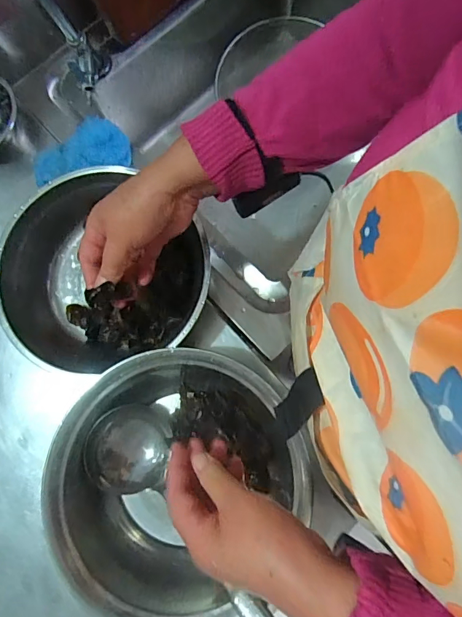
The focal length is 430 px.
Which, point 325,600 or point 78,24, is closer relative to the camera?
point 325,600

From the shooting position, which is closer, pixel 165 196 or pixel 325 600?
pixel 325 600

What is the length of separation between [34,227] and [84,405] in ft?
0.727

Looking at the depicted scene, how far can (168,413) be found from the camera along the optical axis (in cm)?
54.3

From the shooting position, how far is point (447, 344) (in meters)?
0.189

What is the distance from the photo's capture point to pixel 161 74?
0.736 metres

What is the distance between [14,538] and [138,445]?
6.80 inches

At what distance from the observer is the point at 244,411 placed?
0.523m

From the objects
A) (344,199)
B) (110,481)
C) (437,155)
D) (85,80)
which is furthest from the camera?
(85,80)

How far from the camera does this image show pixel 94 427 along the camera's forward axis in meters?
0.495

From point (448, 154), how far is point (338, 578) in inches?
10.30

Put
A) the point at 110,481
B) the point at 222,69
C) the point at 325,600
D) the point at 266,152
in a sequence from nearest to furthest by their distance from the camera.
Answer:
the point at 325,600 < the point at 266,152 < the point at 110,481 < the point at 222,69

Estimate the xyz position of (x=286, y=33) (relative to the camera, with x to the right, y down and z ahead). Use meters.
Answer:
(0.106, -0.524, 0.776)

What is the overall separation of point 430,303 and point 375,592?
191 millimetres

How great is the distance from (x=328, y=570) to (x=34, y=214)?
0.465m

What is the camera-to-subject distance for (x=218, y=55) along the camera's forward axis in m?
0.781

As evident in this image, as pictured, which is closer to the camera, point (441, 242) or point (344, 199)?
point (441, 242)

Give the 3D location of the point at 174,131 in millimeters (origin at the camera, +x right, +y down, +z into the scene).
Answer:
(-114, -358, 838)

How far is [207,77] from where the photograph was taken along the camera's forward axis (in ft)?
2.659

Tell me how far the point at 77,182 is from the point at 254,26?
0.501 metres

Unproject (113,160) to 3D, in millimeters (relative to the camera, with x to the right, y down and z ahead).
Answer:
(-162, -205, 577)

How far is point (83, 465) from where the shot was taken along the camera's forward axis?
48.7 centimetres

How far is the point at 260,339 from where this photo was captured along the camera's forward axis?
0.560 m
